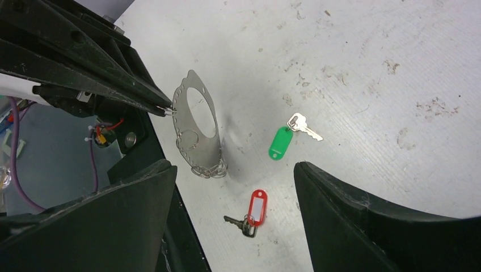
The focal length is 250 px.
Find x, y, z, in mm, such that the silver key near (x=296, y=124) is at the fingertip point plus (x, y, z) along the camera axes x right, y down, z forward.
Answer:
[82, -34, 190]
